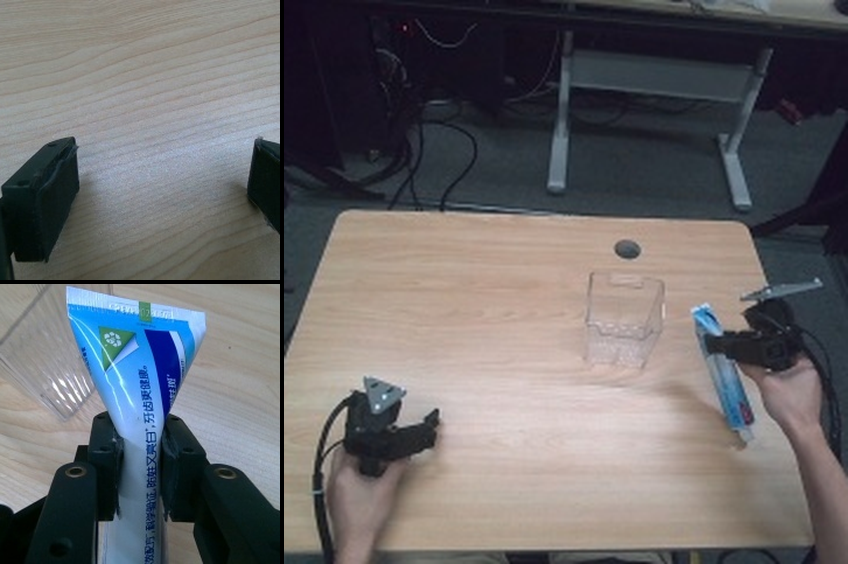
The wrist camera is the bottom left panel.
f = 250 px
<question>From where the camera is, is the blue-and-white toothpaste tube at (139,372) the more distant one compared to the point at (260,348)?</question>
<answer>No.</answer>
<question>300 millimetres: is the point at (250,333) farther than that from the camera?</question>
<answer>No.</answer>
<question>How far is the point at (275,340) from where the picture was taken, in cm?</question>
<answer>Roughly 22.6 centimetres.</answer>
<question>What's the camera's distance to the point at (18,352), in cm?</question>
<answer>Roughly 11.9 centimetres.</answer>
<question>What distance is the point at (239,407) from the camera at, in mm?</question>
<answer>Roughly 205 millimetres.</answer>
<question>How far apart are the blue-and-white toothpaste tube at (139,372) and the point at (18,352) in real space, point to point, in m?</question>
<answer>Roughly 0.070 metres.</answer>
